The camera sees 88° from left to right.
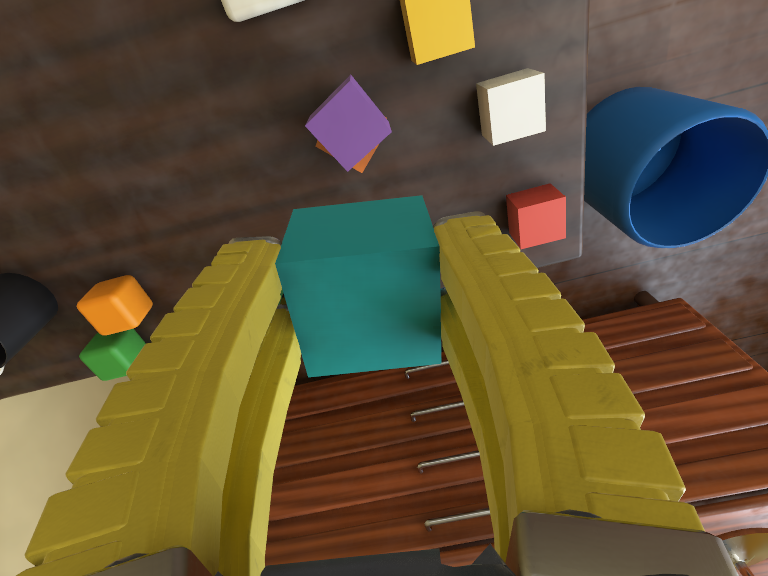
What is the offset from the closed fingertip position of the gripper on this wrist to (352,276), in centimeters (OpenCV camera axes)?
(-0.3, -0.3, -1.5)

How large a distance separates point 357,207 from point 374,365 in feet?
0.206

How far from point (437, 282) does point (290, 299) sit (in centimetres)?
5.0

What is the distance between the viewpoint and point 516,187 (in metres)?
0.473

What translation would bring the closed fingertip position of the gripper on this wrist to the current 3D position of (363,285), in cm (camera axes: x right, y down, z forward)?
(0.0, 0.0, -1.3)

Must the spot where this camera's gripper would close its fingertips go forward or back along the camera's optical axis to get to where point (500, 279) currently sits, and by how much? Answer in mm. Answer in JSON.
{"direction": "back", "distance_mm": 44}

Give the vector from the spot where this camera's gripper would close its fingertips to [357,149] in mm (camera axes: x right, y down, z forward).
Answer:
(-16, -123, 207)

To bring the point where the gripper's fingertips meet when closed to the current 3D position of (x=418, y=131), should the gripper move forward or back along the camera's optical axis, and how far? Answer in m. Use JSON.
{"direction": "forward", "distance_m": 0.284}

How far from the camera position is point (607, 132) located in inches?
39.79

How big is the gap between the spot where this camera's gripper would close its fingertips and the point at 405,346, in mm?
28

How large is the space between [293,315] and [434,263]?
52 millimetres

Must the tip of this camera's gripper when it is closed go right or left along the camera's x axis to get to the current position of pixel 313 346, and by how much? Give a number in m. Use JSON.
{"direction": "left", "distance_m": 0.019}

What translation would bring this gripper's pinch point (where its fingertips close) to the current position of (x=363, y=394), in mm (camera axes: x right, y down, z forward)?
(-64, 372, 1234)

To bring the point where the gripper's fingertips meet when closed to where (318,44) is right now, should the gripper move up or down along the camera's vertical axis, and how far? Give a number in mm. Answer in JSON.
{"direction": "up", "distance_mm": 233}

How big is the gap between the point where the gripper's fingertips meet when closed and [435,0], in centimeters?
30.6

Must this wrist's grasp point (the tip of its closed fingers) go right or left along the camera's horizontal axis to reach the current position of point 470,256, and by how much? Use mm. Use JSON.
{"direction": "right", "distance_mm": 32}

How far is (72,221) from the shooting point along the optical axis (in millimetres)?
465

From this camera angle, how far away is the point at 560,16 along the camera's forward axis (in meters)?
0.379

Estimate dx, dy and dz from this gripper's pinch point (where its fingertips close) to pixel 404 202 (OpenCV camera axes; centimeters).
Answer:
(1.5, -3.3, 1.1)

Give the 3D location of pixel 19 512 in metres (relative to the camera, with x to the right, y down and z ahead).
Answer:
(-0.845, 0.521, 0.919)
